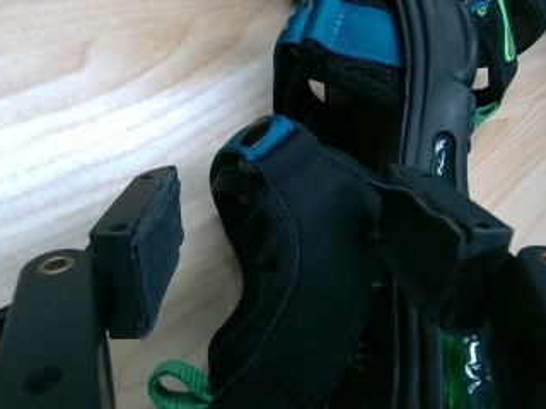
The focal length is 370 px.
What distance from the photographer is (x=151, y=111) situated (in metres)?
0.159

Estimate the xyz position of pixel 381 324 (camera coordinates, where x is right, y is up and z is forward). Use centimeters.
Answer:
(2.9, -3.2, 10.0)

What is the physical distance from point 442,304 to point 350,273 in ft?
0.082

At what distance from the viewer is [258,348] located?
0.100 m

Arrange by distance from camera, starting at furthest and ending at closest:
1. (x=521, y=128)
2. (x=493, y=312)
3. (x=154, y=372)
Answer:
(x=521, y=128) > (x=154, y=372) > (x=493, y=312)

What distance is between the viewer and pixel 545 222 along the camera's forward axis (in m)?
0.252

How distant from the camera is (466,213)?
0.078 meters

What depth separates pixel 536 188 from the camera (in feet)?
0.861

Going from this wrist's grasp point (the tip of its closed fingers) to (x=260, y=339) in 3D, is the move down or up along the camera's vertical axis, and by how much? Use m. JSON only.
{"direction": "down", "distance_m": 0.042}

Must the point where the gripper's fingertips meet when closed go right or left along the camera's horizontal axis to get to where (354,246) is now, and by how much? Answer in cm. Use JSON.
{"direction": "right", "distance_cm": 2.1}

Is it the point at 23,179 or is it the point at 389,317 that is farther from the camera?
the point at 23,179

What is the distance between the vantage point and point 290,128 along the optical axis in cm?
10.3

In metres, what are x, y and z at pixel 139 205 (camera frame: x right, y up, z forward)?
(-0.031, 0.000, 0.084)

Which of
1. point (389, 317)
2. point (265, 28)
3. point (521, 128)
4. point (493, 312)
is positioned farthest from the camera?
point (521, 128)

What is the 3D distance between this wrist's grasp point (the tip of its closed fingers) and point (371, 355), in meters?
0.060

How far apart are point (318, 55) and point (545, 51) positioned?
0.335 metres

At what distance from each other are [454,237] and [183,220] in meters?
0.103

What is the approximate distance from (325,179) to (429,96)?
0.054 meters

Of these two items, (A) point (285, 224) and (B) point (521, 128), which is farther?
(B) point (521, 128)

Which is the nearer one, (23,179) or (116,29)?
(23,179)

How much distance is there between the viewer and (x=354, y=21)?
131 mm

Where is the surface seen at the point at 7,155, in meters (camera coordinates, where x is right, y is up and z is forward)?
(-0.096, 0.018, 0.129)

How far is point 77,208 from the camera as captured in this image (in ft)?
0.435

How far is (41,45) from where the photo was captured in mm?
149

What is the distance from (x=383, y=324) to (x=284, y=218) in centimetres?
3.9

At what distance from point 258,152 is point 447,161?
2.35 inches

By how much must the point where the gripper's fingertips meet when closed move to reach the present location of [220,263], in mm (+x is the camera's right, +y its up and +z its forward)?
(-21, -28, 40)
